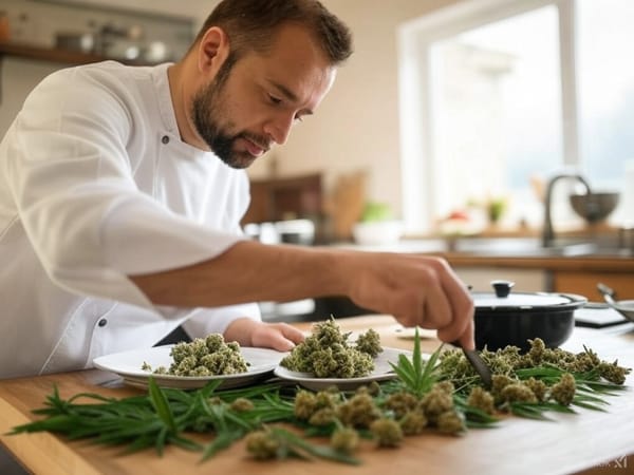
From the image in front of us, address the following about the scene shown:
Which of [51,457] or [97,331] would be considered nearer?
[51,457]

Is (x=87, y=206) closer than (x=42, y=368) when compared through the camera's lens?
Yes

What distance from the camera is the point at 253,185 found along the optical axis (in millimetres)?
5711

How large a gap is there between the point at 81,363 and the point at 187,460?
0.73 metres

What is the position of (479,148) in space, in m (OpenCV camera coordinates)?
(1.04, -0.57, 4.24)

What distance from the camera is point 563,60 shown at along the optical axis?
3.65m

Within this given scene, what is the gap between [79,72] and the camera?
1.26m

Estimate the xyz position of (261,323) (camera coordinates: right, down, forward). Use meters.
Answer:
(-0.11, 0.18, 1.37)

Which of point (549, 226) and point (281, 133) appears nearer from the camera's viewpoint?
point (281, 133)

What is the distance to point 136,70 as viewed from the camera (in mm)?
1477

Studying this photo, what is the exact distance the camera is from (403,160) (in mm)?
4469

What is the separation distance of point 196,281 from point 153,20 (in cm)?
520

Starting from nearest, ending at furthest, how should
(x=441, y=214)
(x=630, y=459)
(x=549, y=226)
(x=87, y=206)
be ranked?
(x=630, y=459) → (x=87, y=206) → (x=549, y=226) → (x=441, y=214)

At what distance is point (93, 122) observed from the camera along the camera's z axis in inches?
42.4

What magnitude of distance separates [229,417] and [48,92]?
26.9 inches

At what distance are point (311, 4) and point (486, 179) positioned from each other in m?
3.08

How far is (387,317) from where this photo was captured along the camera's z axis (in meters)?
1.89

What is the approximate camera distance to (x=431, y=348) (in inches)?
52.3

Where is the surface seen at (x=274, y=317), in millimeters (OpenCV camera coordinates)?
(-203, 378, 3133)

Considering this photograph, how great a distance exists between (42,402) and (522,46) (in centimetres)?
365

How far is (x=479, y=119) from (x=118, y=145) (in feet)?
11.4

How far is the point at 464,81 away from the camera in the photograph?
435 centimetres

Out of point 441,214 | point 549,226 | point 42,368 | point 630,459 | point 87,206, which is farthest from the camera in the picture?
point 441,214
